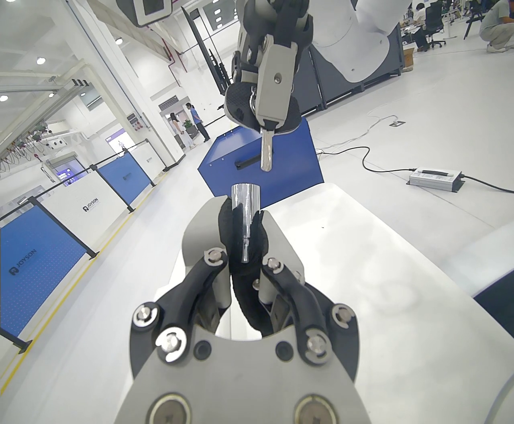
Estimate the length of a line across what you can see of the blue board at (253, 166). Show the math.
Actual span ≈ 40.5 cm
Edge pixels: (204, 180), (314, 149)
Apparent span = √((314 − 204)² + (180 − 149)²) = 114 px
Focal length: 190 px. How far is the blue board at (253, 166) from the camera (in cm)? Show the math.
Depth = focal length × actual span ÷ apparent span = 190 × 40.5 ÷ 114 = 67.5 cm
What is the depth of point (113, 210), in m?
3.768
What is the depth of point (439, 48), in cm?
394.2
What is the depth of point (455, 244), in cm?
84.8
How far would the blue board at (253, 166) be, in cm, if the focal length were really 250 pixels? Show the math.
Depth = focal length × actual span ÷ apparent span = 250 × 40.5 ÷ 114 = 88.8 cm
